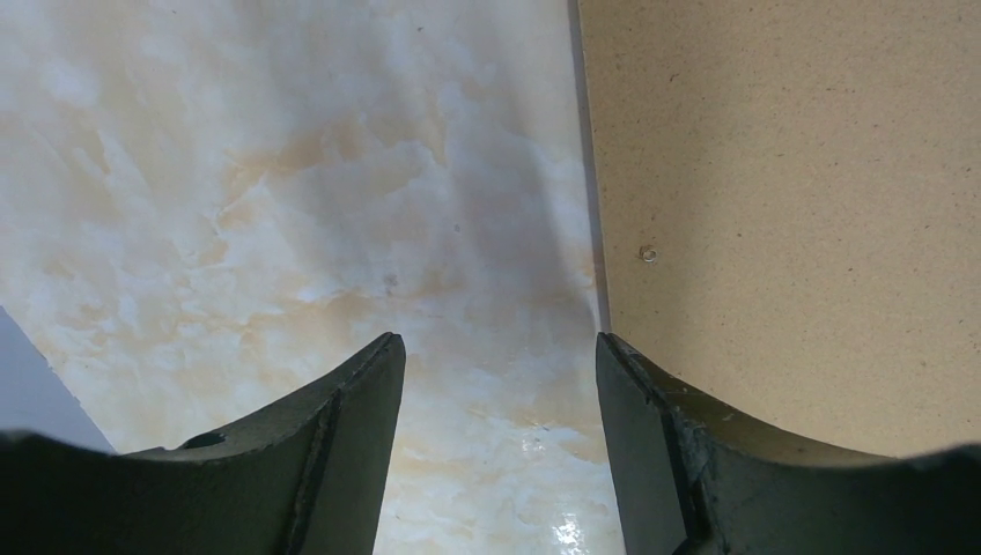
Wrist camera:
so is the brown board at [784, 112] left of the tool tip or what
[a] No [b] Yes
[a] No
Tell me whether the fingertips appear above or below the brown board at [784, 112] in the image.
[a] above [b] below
[b] below
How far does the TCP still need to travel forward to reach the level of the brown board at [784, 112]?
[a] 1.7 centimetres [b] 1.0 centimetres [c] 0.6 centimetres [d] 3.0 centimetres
[d] 3.0 centimetres
